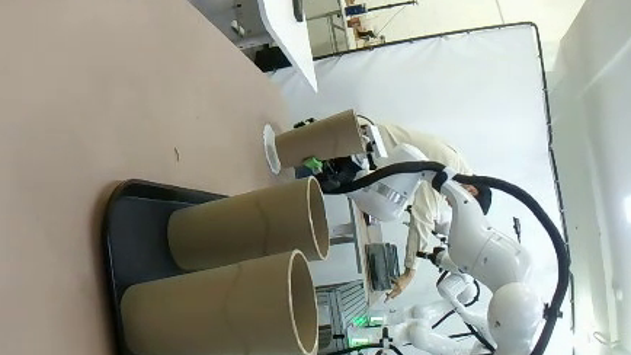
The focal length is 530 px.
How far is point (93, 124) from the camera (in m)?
0.434
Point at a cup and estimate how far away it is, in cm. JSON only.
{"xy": [250, 307], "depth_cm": 38.4}
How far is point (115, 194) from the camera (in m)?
0.433
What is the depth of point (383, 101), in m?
3.511
